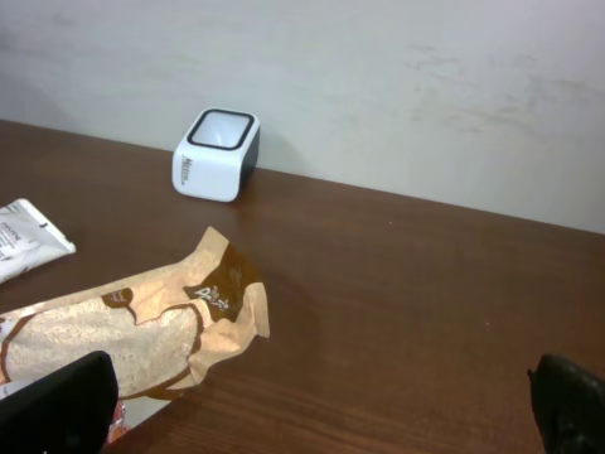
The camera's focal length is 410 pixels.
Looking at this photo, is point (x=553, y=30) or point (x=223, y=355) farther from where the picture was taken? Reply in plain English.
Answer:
Point (x=553, y=30) is farther.
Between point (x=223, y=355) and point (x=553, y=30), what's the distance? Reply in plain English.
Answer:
I'd say 527 millimetres.
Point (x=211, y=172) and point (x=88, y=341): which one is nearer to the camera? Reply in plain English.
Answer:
Looks like point (x=88, y=341).
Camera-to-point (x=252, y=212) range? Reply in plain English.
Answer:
Point (x=252, y=212) sits about 524 millimetres away.
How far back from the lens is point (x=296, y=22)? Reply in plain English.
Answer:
It's roughly 551 millimetres from the lens.
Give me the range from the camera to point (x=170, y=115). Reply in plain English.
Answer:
657 millimetres.
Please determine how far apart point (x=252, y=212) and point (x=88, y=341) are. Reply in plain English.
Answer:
Somewhere around 262 millimetres.
